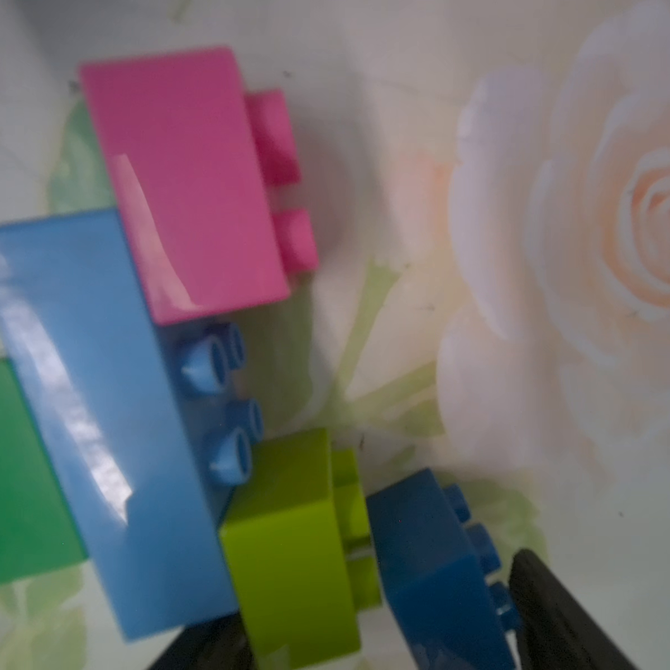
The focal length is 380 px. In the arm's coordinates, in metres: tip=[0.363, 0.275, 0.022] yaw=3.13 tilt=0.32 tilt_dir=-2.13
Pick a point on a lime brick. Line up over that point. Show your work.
Lime brick: at (293, 546)
Going straight down, the gripper lands at: (391, 564)
Error right in the image ~ -0.021 m
Error up in the image ~ 0.025 m
Image right, in the arm's axes = (cos(yaw), sin(yaw)) = (cos(3.13), sin(3.13)) = (-1.000, 0.012)
Image up, in the arm's axes = (-sin(yaw), cos(yaw)) = (-0.012, -1.000)
Move = error right * image right + error up * image up = -0.021 * (-1.000, 0.012) + 0.025 * (-0.012, -1.000) = (0.021, -0.025) m
Goal = tip + move = (0.363, 0.275) + (0.021, -0.025) = (0.384, 0.250) m
Distance to move = sqrt(0.021**2 + (-0.025)**2) = 0.033 m
Already lined up (within 0.02 m)? 0.033 >= 0.02, so no
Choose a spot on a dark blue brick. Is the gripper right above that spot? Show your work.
Dark blue brick: at (438, 575)
Going straight down, the gripper lands at: (391, 564)
Error right in the image ~ 0.005 m
Error up in the image ~ 0.016 m (as if seen from straight overhead; perspective puts the point's pixel below the landing spot)
Image right, in the arm's axes = (cos(yaw), sin(yaw)) = (cos(3.13), sin(3.13)) = (-1.000, 0.012)
Image up, in the arm's axes = (-sin(yaw), cos(yaw)) = (-0.012, -1.000)
Move = error right * image right + error up * image up = 0.005 * (-1.000, 0.012) + 0.016 * (-0.012, -1.000) = (-0.005, -0.016) m
Goal = tip + move = (0.363, 0.275) + (-0.005, -0.016) = (0.358, 0.259) m
Distance to move = sqrt((-0.005)**2 + (-0.016)**2) = 0.017 m
Lined up (within 0.02 m)? 0.017 < 0.02, so yes
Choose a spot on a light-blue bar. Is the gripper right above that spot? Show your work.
Light-blue bar: at (95, 406)
Going straight down, the gripper lands at: (391, 564)
Error right in the image ~ -0.052 m
Error up in the image ~ 0.048 m
Image right, in the arm's axes = (cos(yaw), sin(yaw)) = (cos(3.13), sin(3.13)) = (-1.000, 0.012)
Image up, in the arm's axes = (-sin(yaw), cos(yaw)) = (-0.012, -1.000)
Move = error right * image right + error up * image up = -0.052 * (-1.000, 0.012) + 0.048 * (-0.012, -1.000) = (0.051, -0.049) m
Goal = tip + move = (0.363, 0.275) + (0.051, -0.049) = (0.414, 0.226) m
Distance to move = sqrt(0.051**2 + (-0.049)**2) = 0.071 m
Lined up (within 0.02 m)? 0.071 >= 0.02, so no
